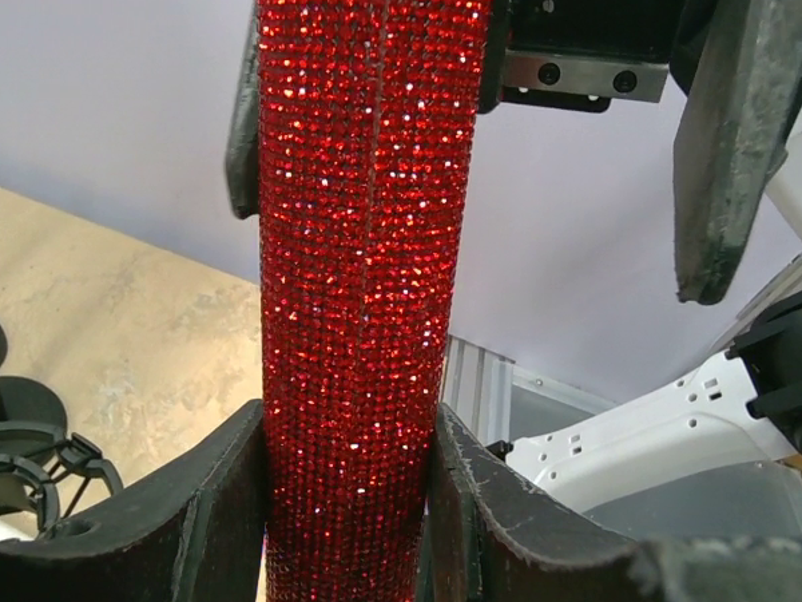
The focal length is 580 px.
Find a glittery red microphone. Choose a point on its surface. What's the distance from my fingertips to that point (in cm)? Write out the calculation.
Where the fingertips would meet: at (348, 414), depth: about 14.8 cm
Glittery red microphone: at (368, 56), depth: about 8.4 cm
Ahead = object depth - fingertip depth = 8.4 - 14.8 = -6.4 cm
Right of the fingertips: about 0.6 cm
Down from the fingertips: about -6.3 cm
Total distance = sqrt(ahead^2 + right^2 + down^2) = sqrt((-6.4)^2 + 0.6^2 + (-6.3)^2) = 9.0 cm
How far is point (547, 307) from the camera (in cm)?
72.3
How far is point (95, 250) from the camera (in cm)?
70.5
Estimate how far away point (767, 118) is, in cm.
8.6
